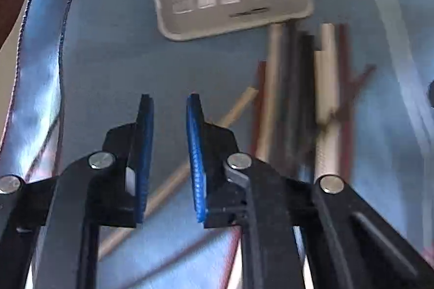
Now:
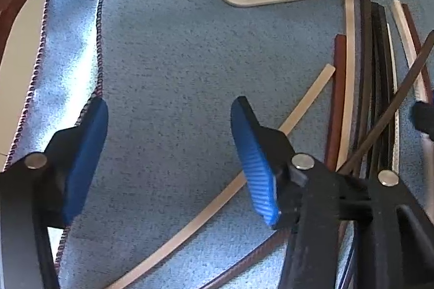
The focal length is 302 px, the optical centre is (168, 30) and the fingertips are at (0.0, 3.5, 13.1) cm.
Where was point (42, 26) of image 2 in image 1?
[17, 62]
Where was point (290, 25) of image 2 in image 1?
[219, 54]
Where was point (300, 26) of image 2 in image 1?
[228, 55]
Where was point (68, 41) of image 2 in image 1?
[38, 73]
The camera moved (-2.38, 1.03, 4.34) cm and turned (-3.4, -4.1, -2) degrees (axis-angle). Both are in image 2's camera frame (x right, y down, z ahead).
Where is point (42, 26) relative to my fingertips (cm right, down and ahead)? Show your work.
In image 1: (17, 62)
Lens distortion: too large to triangulate
Depth ≈ 19.6 cm
Right of the camera ≈ -8.6 cm
Down from the camera ≈ -0.3 cm
Offset = (right, down, depth) - fingertips = (-8.6, -0.3, 19.6) - (0.0, 3.5, 13.1) = (-8.6, -3.8, 6.5) cm
Is that point where the fingertips would close? no
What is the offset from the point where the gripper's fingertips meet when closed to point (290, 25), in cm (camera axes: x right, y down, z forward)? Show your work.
In image 1: (219, 54)
Lens distortion: too large to triangulate
Depth ≈ 18.5 cm
Right of the camera ≈ 8.0 cm
Down from the camera ≈ -0.3 cm
Offset = (right, down, depth) - fingertips = (8.0, -0.3, 18.5) - (0.0, 3.5, 13.1) = (8.0, -3.8, 5.4) cm
Is that point where the fingertips would close? no
